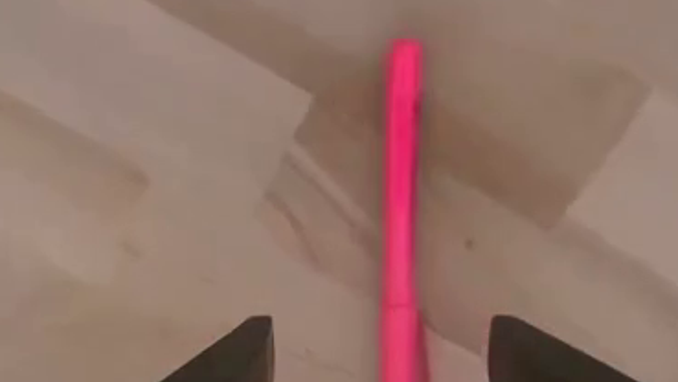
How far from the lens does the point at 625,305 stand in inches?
6.97

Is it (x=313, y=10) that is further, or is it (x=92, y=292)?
(x=92, y=292)

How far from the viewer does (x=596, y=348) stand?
181mm

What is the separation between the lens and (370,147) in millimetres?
175

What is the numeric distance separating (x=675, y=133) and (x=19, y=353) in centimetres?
22.4

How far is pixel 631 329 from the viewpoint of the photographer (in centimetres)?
17.9

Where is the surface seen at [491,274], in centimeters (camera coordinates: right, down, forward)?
(4.6, 2.6, 18.0)

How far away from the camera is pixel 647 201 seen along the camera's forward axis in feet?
0.556

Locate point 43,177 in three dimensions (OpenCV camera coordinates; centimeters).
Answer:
(-9.5, -0.4, 18.9)

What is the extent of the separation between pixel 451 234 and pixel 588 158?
4.4cm

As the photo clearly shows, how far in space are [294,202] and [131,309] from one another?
6.9 centimetres

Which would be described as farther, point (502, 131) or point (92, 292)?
point (92, 292)

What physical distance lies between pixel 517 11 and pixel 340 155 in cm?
6.1

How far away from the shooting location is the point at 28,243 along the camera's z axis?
0.196 meters

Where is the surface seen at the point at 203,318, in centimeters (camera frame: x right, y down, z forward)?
(-4.5, 4.3, 19.5)

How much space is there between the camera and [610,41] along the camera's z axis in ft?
0.529

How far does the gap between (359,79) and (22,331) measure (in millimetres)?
147

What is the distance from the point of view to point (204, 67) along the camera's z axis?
0.573 ft

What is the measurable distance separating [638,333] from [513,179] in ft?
0.205

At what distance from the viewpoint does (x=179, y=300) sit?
19.4 centimetres

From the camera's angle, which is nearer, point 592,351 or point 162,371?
point 592,351
